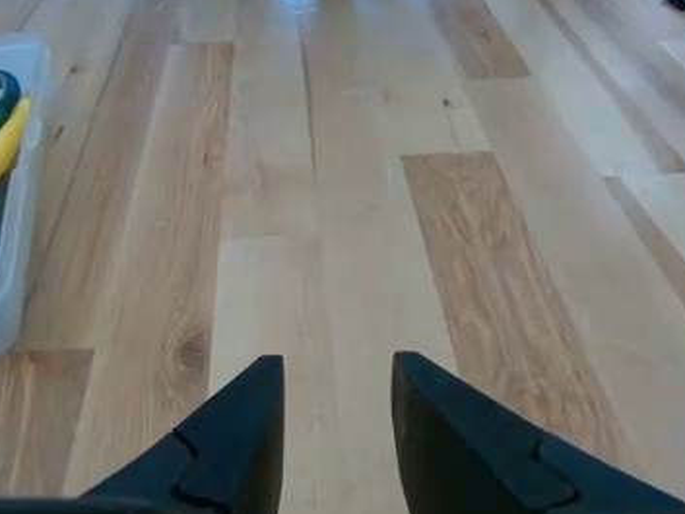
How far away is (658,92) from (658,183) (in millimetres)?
90

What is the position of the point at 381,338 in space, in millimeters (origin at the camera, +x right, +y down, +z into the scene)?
(14, 30, 232)

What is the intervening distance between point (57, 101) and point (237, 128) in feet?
0.379

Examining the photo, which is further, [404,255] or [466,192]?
[466,192]

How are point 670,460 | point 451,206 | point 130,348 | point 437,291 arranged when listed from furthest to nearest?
point 451,206 → point 437,291 → point 130,348 → point 670,460

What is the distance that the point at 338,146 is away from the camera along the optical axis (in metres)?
0.324

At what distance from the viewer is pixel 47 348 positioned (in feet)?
0.734

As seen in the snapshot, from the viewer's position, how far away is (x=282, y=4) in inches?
18.07

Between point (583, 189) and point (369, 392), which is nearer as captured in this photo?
point (369, 392)

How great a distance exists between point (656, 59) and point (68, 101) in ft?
1.151

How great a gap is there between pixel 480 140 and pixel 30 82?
0.779ft

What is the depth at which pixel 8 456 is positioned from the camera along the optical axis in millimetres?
191

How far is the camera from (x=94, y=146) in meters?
0.323

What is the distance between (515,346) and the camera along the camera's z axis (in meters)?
0.231

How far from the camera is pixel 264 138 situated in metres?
0.329

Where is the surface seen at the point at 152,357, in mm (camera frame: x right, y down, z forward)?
(-69, 37, 222)

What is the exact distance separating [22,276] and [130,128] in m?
0.134

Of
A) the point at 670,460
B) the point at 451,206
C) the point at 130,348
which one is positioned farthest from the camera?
the point at 451,206

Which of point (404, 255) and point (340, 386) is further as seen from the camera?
point (404, 255)

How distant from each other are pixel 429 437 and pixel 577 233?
21.3 cm

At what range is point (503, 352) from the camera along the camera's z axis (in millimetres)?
229

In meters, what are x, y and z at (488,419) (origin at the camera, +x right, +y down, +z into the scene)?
(0.018, 0.020, 0.080)

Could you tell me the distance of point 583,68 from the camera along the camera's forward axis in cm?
38.7
